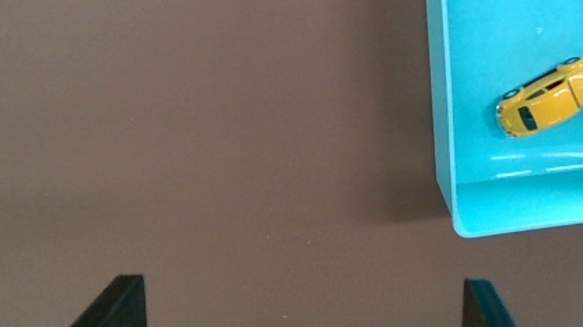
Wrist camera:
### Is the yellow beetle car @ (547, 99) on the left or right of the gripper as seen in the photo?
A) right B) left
A

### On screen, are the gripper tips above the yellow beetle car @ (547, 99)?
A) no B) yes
A

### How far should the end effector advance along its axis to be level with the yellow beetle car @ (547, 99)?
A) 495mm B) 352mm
B

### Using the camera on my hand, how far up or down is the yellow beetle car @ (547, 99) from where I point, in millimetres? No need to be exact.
Up: 14mm

